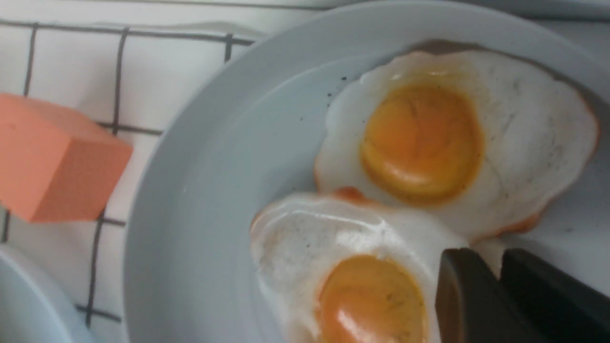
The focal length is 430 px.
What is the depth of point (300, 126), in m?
0.172
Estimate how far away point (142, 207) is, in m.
0.171
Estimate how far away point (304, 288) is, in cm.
13.6
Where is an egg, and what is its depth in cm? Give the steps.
Position in the image: (460, 141)
Edges: (335, 98), (578, 176)
Size in pixels = sqrt((578 - 335)^2 + (176 - 98)^2) = 255 px
True size ≈ 8.4 cm
Distance = focal length * true size / size in pixels = 430 * 8.4 / 255 = 14.2 cm
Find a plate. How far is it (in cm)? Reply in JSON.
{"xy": [231, 161], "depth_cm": 17.9}
